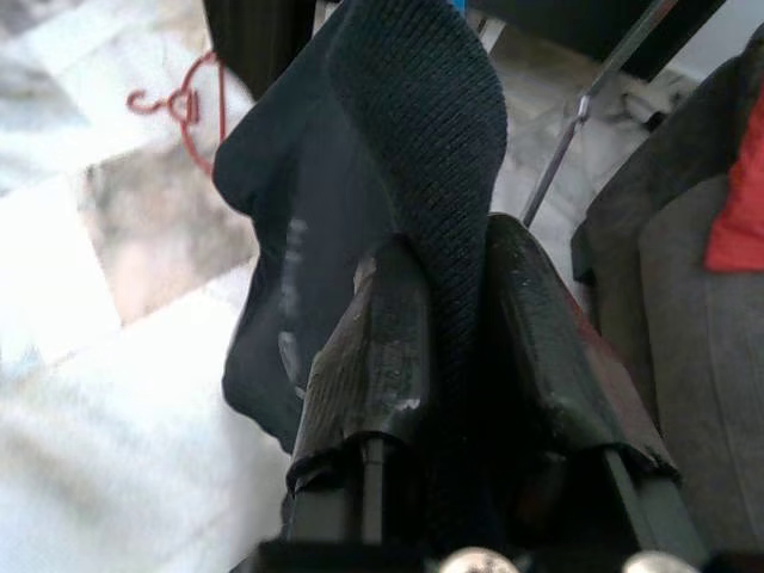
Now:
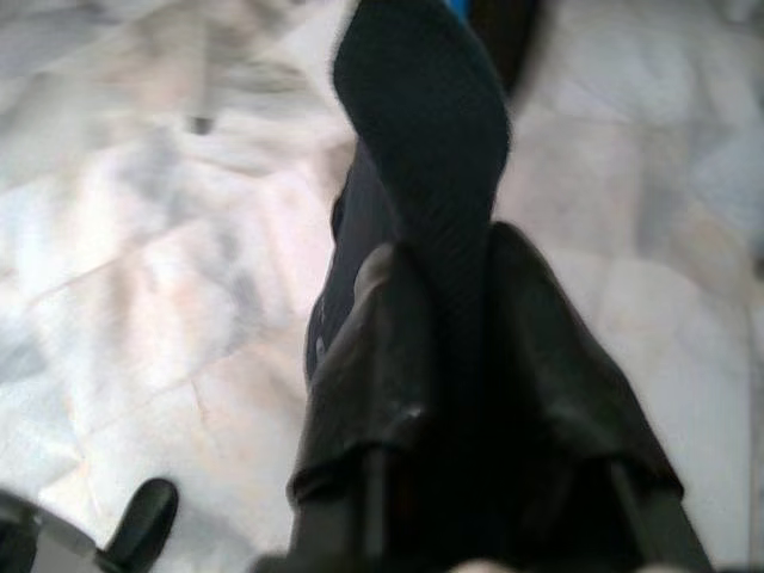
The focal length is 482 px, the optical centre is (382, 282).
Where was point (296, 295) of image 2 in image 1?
[42, 334]
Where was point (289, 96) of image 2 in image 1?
[33, 102]
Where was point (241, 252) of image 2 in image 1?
out of view
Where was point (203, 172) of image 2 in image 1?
out of view
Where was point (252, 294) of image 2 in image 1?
out of view
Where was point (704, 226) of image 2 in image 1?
hidden
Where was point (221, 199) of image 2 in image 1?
out of view
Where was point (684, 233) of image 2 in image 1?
hidden
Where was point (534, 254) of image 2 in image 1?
on the gripper
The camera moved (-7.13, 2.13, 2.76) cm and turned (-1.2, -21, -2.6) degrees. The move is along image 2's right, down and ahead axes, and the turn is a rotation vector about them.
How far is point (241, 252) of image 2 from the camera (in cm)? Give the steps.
Same point in image 1: out of view, so can't triangulate
Estimated depth ≈ 83.5 cm
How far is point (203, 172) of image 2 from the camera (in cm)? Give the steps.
Same point in image 1: out of view, so can't triangulate
Estimated depth ≈ 90.9 cm
